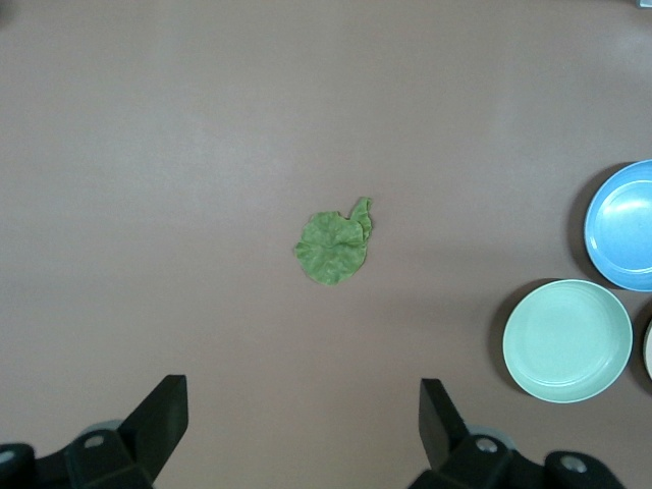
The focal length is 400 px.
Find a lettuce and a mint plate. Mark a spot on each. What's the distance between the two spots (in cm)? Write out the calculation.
Lettuce: pixel (333, 246), depth ≈ 61.1 cm
Mint plate: pixel (567, 341), depth ≈ 62.2 cm
Gap across the image ≈ 40.2 cm
Depth gap = 62.2 - 61.1 = 1.1 cm
Total distance = sqrt(gap across the image^2 + depth gap^2) = sqrt(40.2^2 + 1.1^2) = 40.2 cm
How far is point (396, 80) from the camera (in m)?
0.589
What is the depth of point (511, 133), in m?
0.595
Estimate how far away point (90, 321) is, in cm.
63.8
